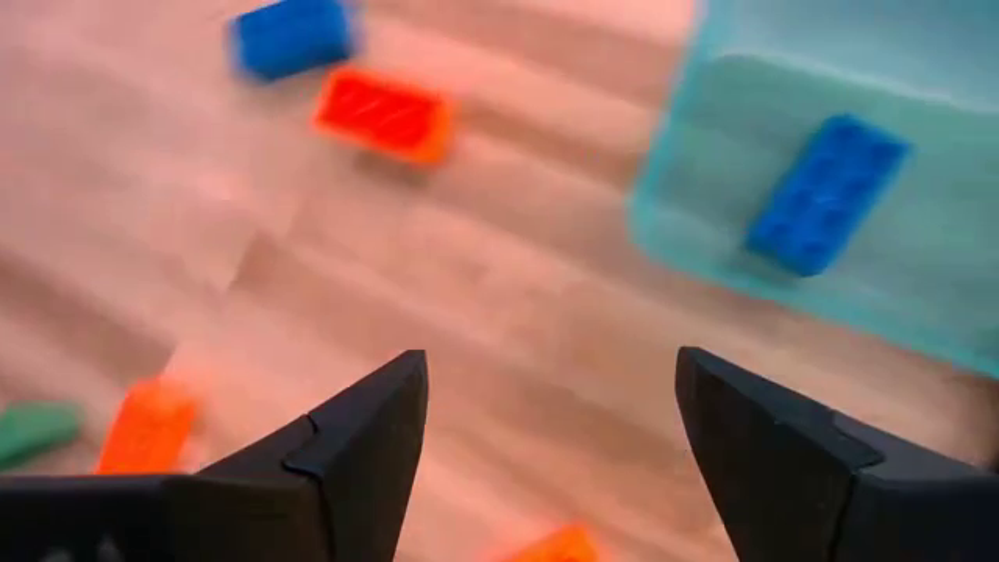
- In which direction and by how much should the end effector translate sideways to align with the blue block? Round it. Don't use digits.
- thirteen centimetres right
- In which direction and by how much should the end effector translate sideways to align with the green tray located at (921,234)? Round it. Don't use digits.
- eighteen centimetres right
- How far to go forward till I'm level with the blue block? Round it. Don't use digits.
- twelve centimetres
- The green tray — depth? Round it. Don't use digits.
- twenty-three centimetres
